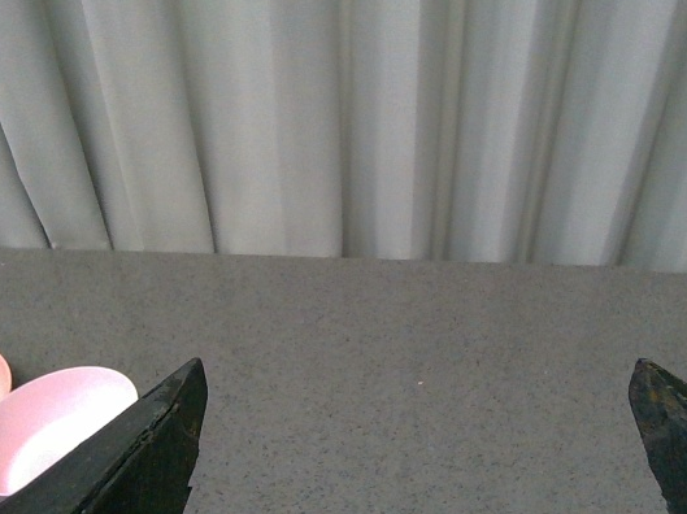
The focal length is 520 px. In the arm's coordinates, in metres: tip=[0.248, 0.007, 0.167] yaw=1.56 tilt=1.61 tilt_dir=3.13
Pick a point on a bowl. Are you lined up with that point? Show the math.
Bowl: pixel (40, 425)
Spot straight below the gripper: below the image
Error right in the image: about -0.286 m
Error up in the image: about 0.236 m
Image right, in the arm's axes = (cos(yaw), sin(yaw)) = (cos(1.56), sin(1.56)) = (0.011, 1.000)
Image up, in the arm's axes = (-sin(yaw), cos(yaw)) = (-1.000, 0.011)
Move = error right * image right + error up * image up = -0.286 * (0.011, 1.000) + 0.236 * (-1.000, 0.011) = (-0.239, -0.283) m
New position = tip + move = (0.248, 0.007) + (-0.239, -0.283) = (0.009, -0.276) m
Length of the move = sqrt((-0.239)^2 + (-0.283)^2) = 0.370 m
Lined up (within 0.02 m)? 0.370 >= 0.02, so no
